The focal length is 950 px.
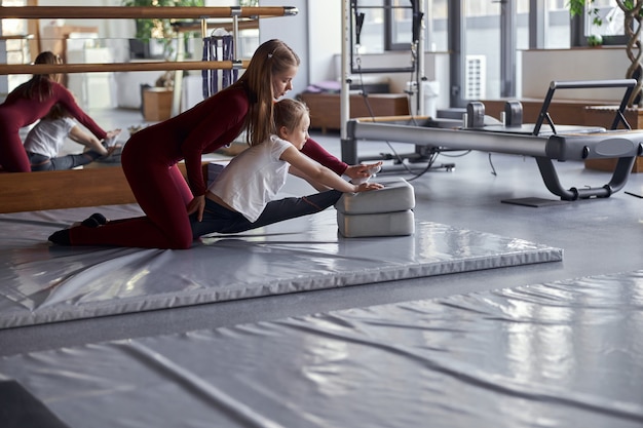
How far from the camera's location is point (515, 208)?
5.09m

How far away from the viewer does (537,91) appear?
28.3 ft

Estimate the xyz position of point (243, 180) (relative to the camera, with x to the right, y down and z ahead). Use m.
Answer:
(-0.31, -0.13, 3.76)

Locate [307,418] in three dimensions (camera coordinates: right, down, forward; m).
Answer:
(-0.03, 0.44, 2.04)

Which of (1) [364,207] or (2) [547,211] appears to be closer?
(1) [364,207]

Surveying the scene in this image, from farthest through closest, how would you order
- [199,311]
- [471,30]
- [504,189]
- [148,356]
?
[471,30]
[504,189]
[199,311]
[148,356]

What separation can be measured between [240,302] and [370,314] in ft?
1.56

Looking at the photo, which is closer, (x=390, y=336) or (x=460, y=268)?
(x=390, y=336)

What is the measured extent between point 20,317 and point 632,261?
7.43 feet

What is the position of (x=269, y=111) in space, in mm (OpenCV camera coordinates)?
(-202, -401, 3695)

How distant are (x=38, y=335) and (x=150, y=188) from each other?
1.06m

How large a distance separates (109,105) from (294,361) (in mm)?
3538

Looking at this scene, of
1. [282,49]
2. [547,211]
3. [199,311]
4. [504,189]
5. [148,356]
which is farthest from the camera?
[504,189]

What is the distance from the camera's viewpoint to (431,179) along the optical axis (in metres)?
6.53

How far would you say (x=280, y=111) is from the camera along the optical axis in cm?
383

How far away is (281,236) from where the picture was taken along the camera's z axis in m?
4.04

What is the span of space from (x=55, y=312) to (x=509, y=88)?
722cm

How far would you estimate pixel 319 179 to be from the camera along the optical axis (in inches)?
149

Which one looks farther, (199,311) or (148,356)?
(199,311)

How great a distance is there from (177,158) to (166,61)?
5.42 feet

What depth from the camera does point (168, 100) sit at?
227 inches

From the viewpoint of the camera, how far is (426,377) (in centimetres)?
230

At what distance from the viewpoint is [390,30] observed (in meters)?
11.2
